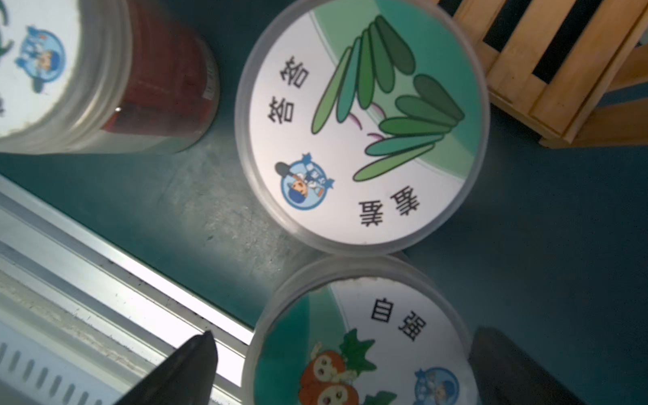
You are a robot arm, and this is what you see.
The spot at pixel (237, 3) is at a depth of 168 millimeters.
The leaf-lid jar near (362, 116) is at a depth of 88 millimeters.
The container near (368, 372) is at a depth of 92 millimeters.
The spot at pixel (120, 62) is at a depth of 102 millimeters.
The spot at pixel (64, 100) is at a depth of 92 millimeters.
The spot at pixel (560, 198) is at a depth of 166 millimeters.
